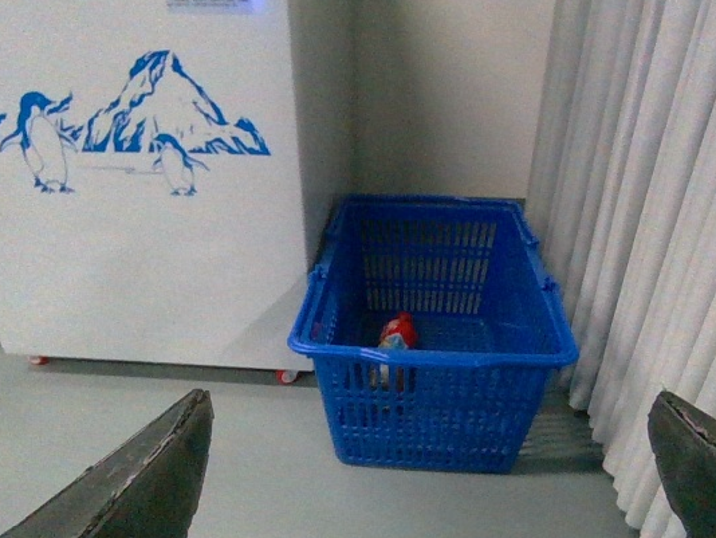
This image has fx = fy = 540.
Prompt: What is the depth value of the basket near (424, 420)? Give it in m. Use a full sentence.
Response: The camera is separated from the basket near (424, 420) by 0.716 m.

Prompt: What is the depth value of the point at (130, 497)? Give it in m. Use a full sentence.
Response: The camera is separated from the point at (130, 497) by 0.075 m.

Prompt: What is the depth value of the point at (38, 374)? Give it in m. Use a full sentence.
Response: The camera is separated from the point at (38, 374) by 0.923 m.

